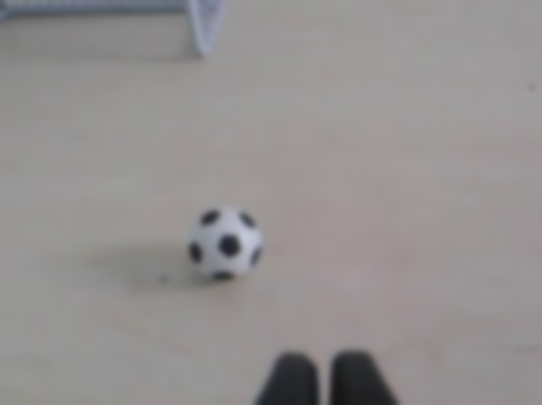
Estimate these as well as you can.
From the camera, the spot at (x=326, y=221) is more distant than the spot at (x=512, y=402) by 11.2 cm.
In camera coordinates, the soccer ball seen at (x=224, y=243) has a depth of 37.4 cm.
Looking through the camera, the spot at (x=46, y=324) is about 39.0 cm away.
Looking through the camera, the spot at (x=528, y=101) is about 50.1 cm away.
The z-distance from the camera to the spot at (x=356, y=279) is 38.7 cm.
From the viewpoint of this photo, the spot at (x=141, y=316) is 38.7 cm away.
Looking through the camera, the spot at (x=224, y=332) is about 37.0 cm away.
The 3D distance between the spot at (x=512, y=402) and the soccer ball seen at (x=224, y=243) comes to 14.7 cm.
